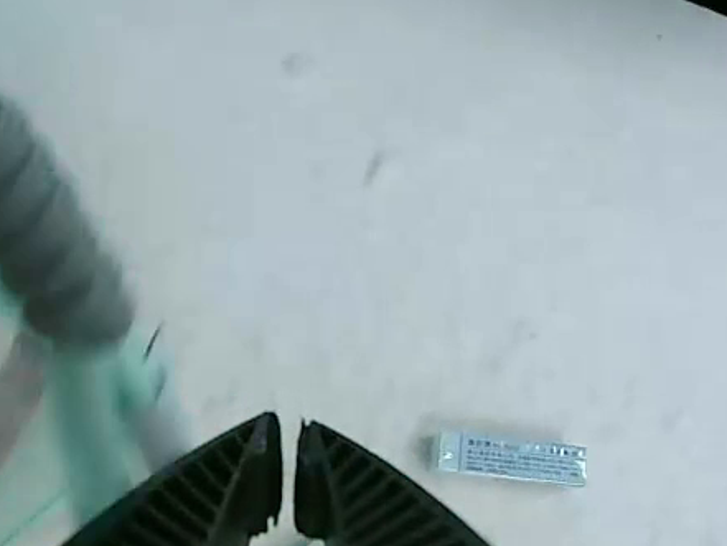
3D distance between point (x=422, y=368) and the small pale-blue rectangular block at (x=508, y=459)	5 cm
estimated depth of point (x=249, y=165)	34 cm
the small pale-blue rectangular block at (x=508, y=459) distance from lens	31 cm
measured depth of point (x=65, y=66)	34 cm
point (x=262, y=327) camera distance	32 cm
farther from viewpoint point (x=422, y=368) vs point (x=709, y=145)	Point (x=709, y=145)
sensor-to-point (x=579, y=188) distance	35 cm
